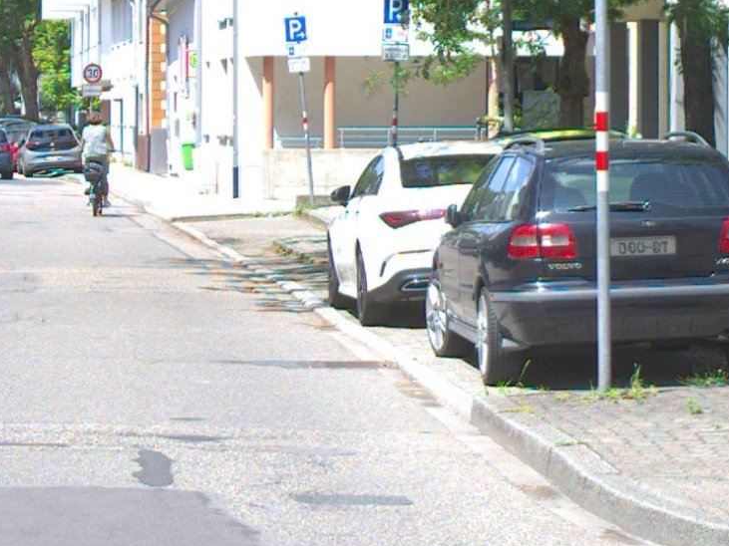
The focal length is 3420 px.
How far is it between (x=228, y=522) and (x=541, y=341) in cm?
682

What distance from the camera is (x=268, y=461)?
15.7 meters

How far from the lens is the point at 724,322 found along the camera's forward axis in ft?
63.4

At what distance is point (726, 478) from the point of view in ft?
46.9

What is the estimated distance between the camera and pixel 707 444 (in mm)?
15261

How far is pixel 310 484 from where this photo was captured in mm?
14575

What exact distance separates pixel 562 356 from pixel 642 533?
269 inches

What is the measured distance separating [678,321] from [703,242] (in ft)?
1.53

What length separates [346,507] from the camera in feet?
45.3

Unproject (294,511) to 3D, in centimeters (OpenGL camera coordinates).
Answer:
(-28, -94, -1359)

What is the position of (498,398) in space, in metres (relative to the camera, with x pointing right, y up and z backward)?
(0.76, -0.70, -19.44)

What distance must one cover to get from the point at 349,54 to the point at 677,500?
170 feet

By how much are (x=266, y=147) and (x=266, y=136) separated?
0.22 metres

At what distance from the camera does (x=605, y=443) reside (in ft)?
50.8

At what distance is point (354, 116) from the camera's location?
65026 mm

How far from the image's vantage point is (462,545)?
12.6 metres

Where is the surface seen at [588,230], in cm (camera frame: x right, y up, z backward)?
(127, 24, -1937)
